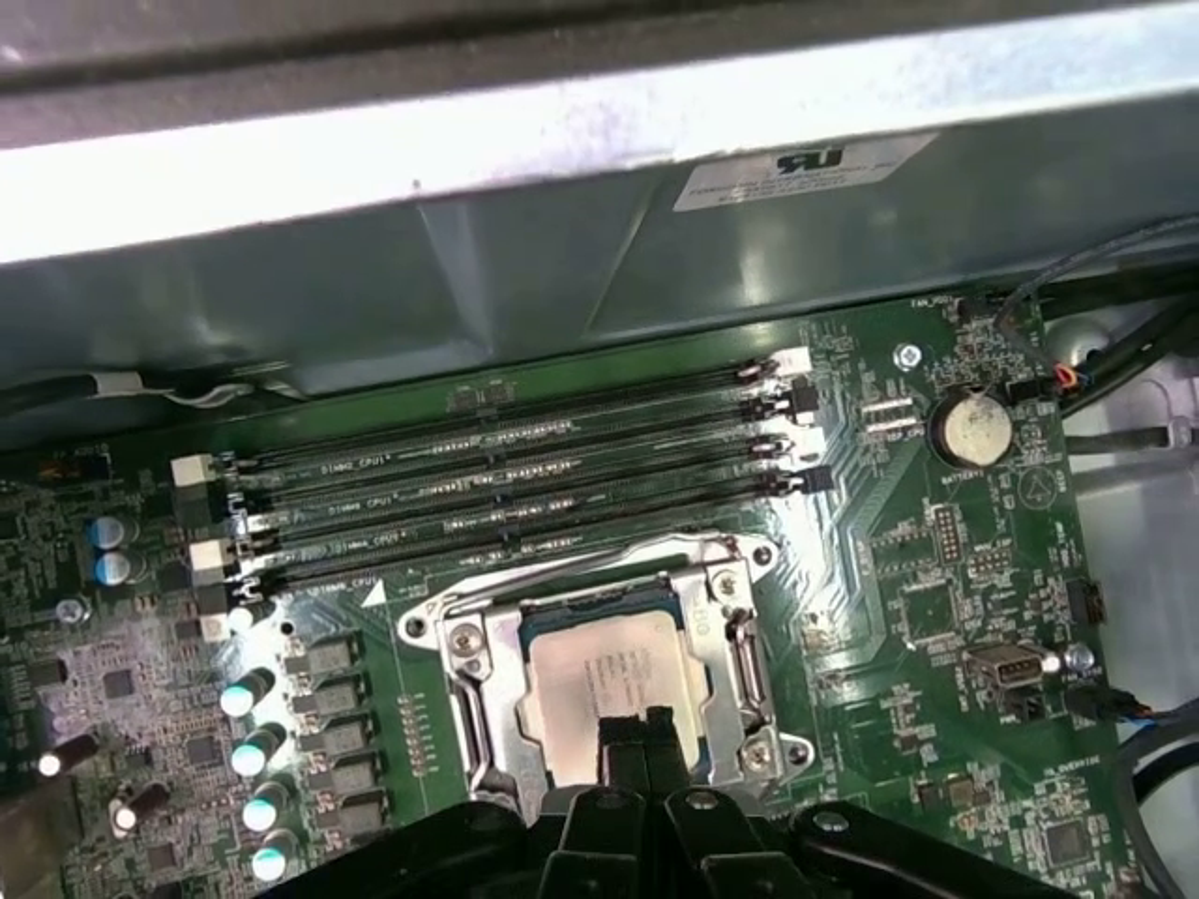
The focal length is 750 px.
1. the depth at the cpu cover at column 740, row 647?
20 cm
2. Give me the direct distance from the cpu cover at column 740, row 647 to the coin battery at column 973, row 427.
9 cm
